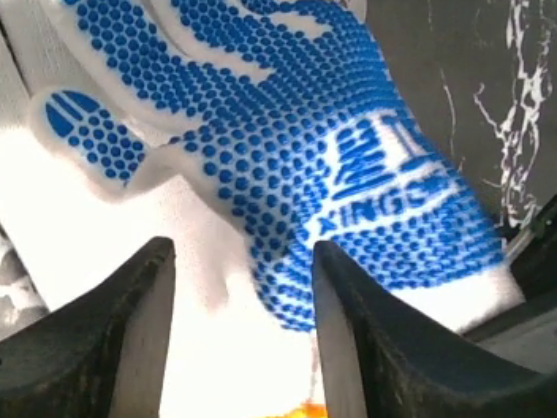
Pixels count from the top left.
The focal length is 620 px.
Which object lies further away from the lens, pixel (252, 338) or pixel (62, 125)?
pixel (252, 338)

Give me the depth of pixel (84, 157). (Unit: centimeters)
roughly 18.6cm

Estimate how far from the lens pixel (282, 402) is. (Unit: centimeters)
roughly 26.5cm

